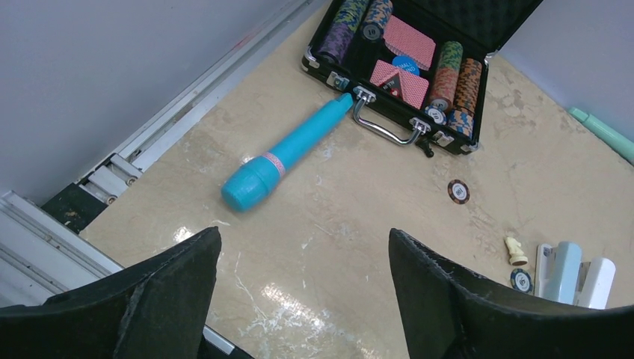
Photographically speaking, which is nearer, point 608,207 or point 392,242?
point 392,242

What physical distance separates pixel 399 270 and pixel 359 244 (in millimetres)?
287

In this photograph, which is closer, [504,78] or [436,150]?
[436,150]

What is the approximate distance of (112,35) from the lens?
0.277m

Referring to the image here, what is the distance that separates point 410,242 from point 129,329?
91 mm

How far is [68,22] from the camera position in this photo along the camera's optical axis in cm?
23.4

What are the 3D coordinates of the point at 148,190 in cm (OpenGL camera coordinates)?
(-19.1, -0.9, -35.1)

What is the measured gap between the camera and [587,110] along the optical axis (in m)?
0.685

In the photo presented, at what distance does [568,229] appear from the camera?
55.2 cm

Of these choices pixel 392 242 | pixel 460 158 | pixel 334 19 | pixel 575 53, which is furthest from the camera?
pixel 575 53

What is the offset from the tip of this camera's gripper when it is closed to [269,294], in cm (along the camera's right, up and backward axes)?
(-5.0, -10.0, -20.8)

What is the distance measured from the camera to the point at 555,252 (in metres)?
0.487

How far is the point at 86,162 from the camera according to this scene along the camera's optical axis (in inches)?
13.78

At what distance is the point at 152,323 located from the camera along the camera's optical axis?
0.087 m

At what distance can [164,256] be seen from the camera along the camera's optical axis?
0.105m

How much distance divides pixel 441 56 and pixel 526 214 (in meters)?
0.300

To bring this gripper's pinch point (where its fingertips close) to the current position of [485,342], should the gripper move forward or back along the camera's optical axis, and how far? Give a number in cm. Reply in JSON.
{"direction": "back", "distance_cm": 8.4}

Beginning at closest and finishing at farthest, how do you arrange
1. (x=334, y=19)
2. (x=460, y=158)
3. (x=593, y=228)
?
(x=334, y=19) < (x=460, y=158) < (x=593, y=228)

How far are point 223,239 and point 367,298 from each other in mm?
186

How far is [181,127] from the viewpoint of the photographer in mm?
403

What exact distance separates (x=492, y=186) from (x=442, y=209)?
11.7 cm

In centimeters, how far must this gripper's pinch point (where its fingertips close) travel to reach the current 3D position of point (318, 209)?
26.2

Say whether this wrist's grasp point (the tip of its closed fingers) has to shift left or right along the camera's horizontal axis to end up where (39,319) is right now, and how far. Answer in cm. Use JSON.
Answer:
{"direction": "left", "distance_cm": 3.8}

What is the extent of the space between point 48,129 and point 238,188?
0.577 ft

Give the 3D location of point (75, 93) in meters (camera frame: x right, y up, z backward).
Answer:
(-0.221, 0.080, -0.284)

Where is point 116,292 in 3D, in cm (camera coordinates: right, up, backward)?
(-4.9, -2.6, -7.5)

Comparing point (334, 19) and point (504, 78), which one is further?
point (504, 78)
